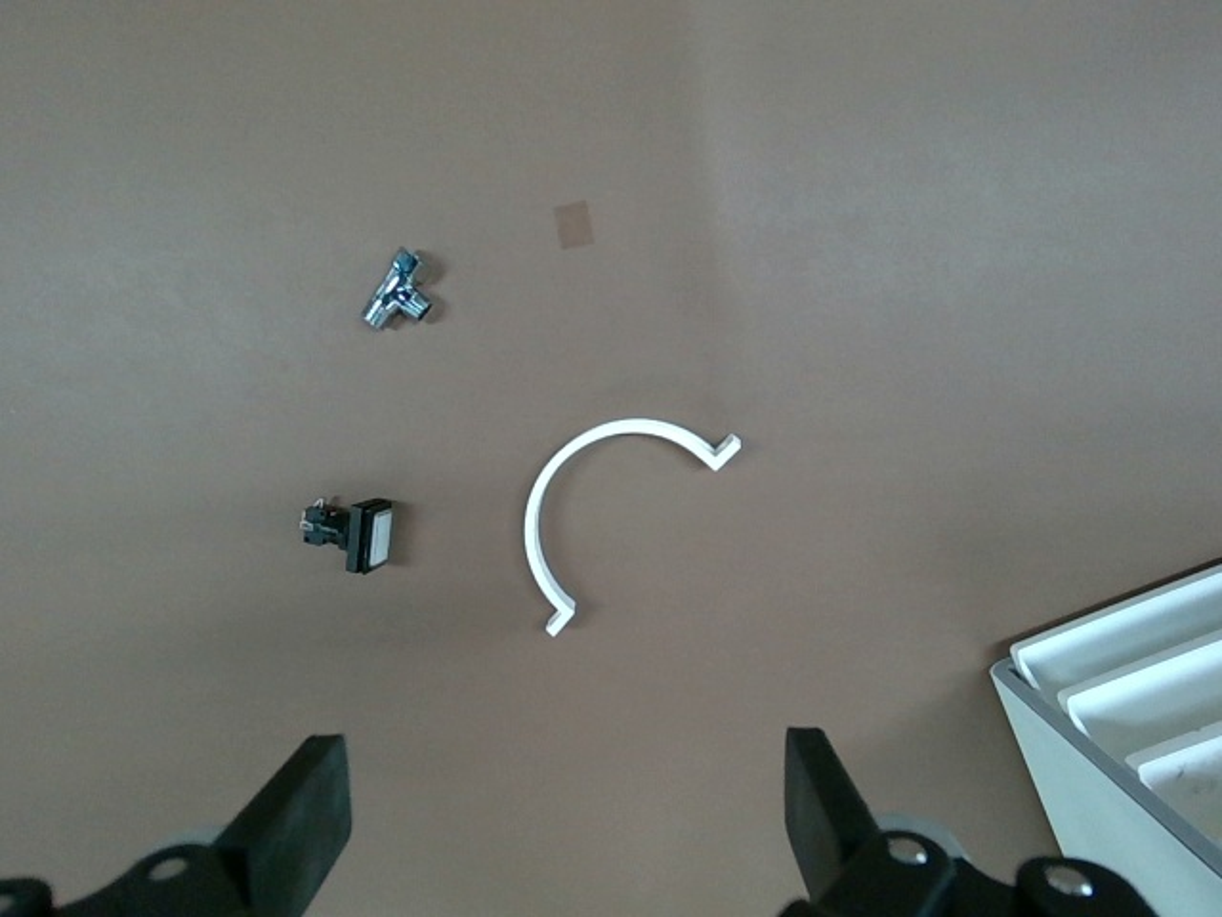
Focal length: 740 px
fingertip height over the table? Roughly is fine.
The drop is 15 in.
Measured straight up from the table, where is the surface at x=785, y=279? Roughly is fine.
It's 0 in up.
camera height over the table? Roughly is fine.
The camera is at 21 in.
